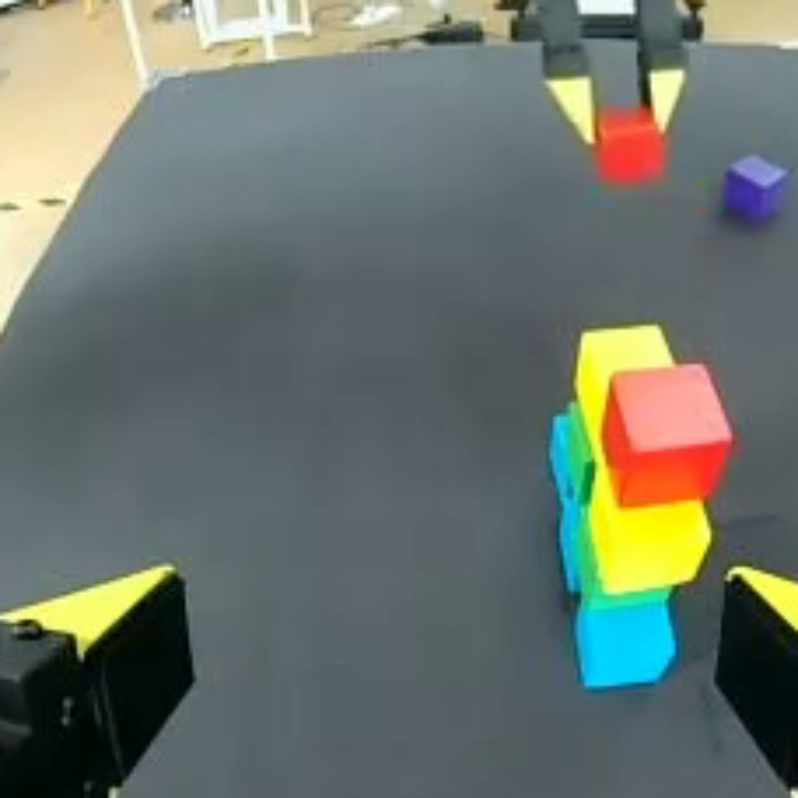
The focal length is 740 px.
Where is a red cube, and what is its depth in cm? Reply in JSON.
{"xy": [663, 432], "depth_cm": 19.9}
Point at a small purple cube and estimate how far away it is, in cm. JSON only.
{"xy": [757, 180], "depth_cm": 45.9}
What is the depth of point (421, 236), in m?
0.464
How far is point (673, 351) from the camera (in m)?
0.385
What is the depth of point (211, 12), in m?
2.722
